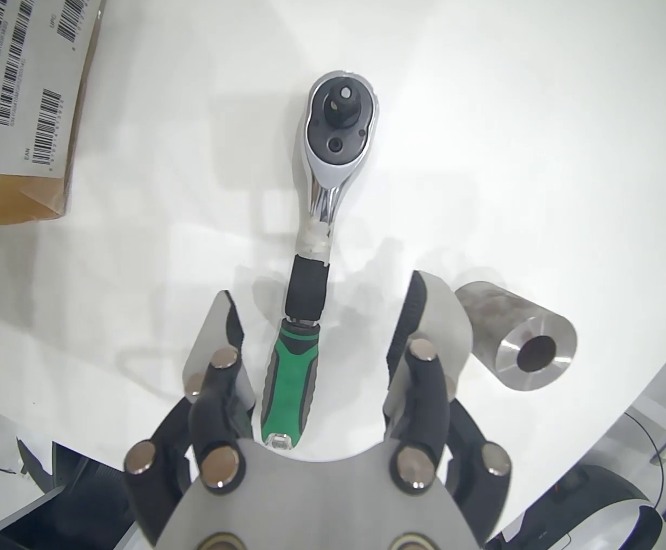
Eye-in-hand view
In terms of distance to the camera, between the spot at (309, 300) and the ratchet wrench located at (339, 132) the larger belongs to the spot at (309, 300).
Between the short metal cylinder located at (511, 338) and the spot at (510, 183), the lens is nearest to the short metal cylinder located at (511, 338).
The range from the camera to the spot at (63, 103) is 11.1 cm.
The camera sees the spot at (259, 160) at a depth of 13.1 cm.
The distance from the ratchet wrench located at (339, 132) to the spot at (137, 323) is 16.0 cm.
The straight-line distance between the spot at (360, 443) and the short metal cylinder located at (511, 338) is 13.6 cm.
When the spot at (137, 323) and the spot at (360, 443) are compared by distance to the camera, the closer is the spot at (137, 323).
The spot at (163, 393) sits 17.2 cm from the camera.
